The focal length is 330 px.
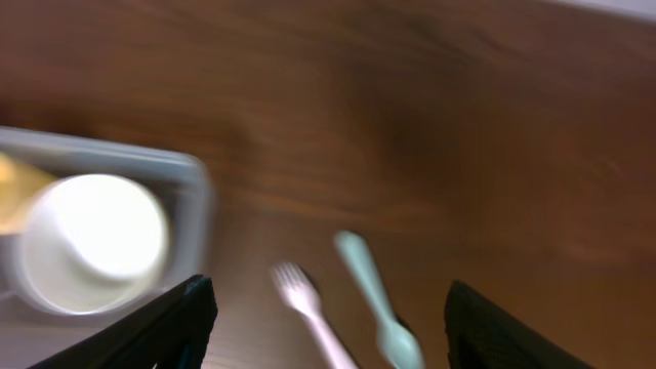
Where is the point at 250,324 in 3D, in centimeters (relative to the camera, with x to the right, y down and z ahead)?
(-7.8, 14.9, 34.9)

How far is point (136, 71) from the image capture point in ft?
1.265

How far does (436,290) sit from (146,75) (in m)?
0.415

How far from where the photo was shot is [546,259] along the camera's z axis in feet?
1.279

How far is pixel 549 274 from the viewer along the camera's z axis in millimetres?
387

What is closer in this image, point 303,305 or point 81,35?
point 303,305

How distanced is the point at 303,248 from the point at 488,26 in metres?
0.376

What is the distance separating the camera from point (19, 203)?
0.888ft

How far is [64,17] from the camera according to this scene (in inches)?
15.33

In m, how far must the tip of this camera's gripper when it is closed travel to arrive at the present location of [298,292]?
0.273

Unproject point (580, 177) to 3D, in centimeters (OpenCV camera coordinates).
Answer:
(32.0, -0.7, 41.2)

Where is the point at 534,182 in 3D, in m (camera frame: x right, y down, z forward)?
(0.257, 0.000, 0.406)

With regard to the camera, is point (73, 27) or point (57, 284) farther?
point (73, 27)

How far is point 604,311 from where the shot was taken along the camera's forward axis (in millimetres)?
385

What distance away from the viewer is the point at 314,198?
0.379 m

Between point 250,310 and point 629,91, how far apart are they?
1.827ft

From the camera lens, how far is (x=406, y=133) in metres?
0.402

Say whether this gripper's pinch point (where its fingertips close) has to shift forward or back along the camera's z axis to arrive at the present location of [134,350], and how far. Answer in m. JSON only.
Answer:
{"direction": "back", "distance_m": 0.036}

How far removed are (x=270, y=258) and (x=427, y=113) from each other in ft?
0.838

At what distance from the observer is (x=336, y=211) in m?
0.378

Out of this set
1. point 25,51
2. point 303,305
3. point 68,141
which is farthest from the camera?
point 25,51

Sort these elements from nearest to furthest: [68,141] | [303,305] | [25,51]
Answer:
1. [68,141]
2. [303,305]
3. [25,51]

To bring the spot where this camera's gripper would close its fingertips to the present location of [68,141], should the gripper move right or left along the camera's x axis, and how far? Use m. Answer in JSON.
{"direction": "left", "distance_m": 0.211}

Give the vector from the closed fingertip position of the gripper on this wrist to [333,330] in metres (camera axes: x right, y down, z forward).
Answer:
(0.010, 0.123, 0.260)

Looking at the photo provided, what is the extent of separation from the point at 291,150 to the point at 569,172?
346 mm

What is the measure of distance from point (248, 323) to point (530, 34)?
50.6 centimetres

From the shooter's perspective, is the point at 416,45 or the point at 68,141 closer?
the point at 68,141
